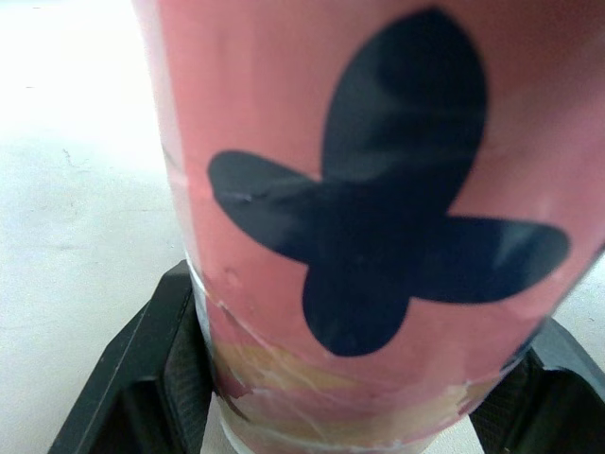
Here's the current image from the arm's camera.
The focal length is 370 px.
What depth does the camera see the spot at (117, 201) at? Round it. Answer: around 15 cm
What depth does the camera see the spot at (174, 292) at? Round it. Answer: around 7 cm
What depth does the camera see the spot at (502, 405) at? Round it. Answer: around 7 cm
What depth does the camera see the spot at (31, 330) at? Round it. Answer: around 11 cm
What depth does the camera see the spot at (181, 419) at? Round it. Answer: around 6 cm
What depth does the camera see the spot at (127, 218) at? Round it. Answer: around 14 cm
